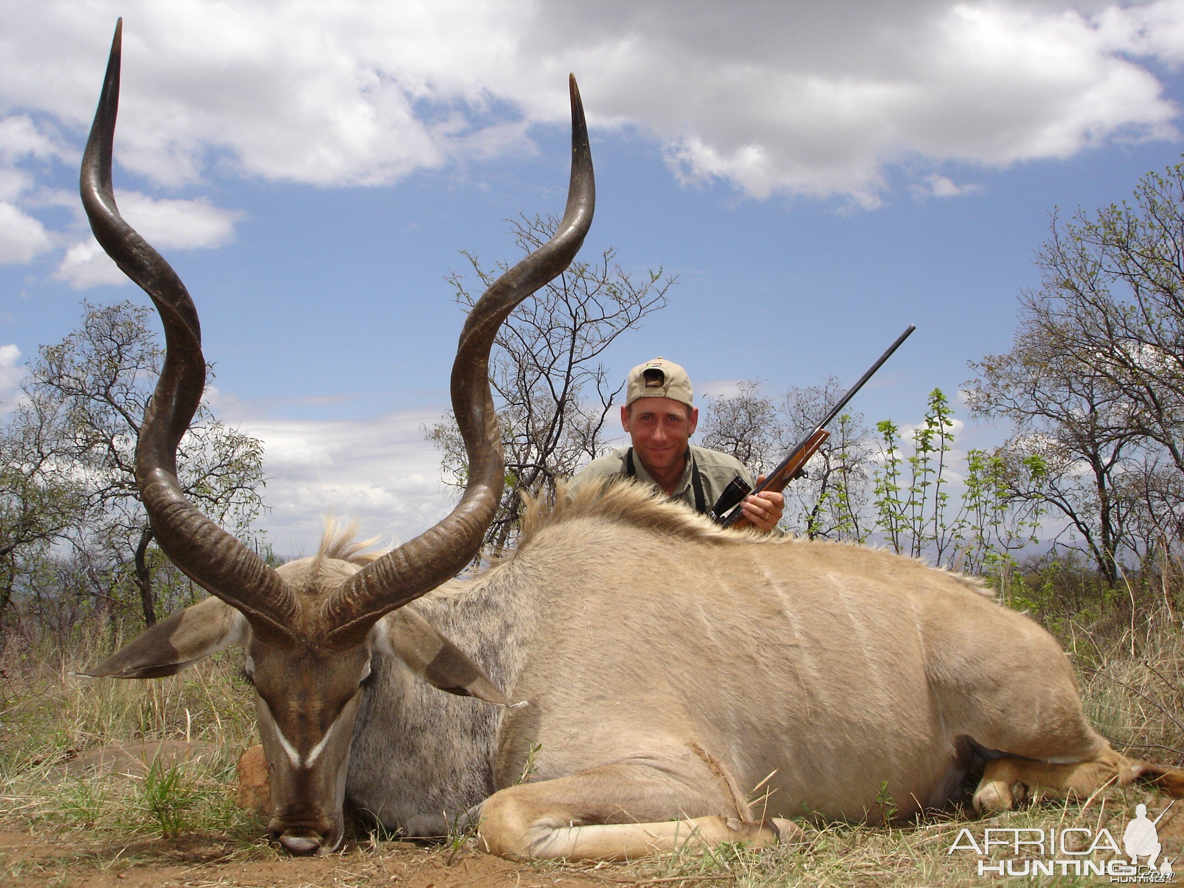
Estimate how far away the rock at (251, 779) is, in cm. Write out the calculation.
Opposite edges: (261, 744), (261, 813)
Real span ~ 25.9 cm
Span in pixels = 813 - 744 = 69 px
Focal length ~ 920 px
Distance = focal length * real span / span in pixels = 920 * 25.9 / 69 = 345.3 cm
